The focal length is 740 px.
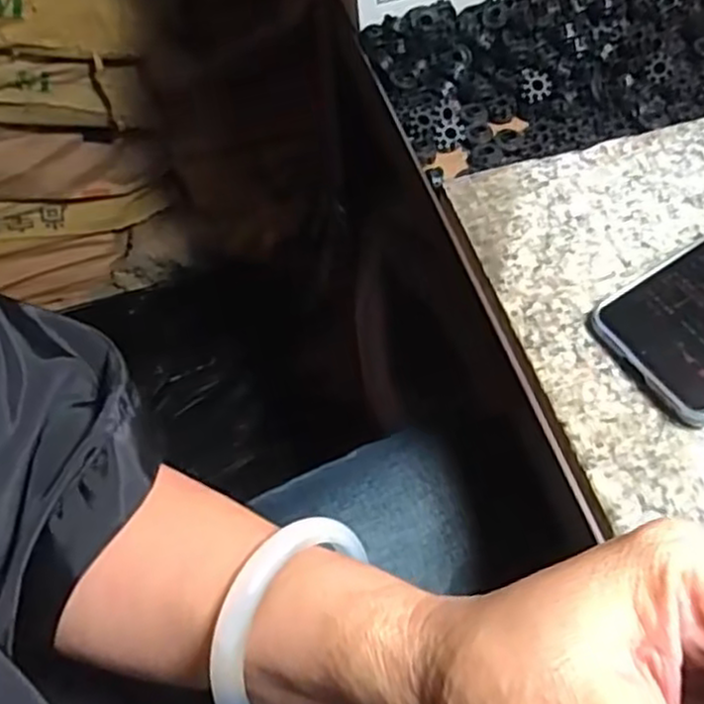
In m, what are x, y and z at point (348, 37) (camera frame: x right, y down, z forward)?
(-0.004, -0.429, 0.984)

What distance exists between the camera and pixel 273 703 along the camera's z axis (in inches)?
9.18

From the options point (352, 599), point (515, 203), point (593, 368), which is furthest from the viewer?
point (515, 203)

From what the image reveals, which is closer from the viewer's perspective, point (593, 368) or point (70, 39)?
point (593, 368)

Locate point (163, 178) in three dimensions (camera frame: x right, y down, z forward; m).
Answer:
(-0.307, -0.286, 1.205)

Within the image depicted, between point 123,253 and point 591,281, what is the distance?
107.9 centimetres

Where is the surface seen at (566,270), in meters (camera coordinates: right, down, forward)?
(0.113, -0.043, 0.382)

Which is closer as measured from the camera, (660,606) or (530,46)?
(660,606)

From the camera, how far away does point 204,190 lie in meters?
1.228

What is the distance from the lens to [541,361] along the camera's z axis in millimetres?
354

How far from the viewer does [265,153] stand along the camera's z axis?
1172 millimetres

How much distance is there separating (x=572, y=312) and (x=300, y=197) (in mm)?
946

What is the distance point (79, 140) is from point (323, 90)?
385 millimetres

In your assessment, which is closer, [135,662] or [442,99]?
[135,662]

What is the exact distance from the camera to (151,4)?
0.957 metres

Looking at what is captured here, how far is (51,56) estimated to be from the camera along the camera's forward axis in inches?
37.51

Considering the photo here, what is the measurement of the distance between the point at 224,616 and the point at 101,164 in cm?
106.7

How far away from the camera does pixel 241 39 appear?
0.982 metres

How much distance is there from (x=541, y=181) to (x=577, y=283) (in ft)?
0.247

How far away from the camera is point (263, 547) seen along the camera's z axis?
0.782 feet

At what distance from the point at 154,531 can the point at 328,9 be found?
2.815 ft

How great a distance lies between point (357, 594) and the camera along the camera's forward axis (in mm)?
215

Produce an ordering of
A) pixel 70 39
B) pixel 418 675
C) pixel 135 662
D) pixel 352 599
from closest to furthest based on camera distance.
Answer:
pixel 418 675 → pixel 352 599 → pixel 135 662 → pixel 70 39
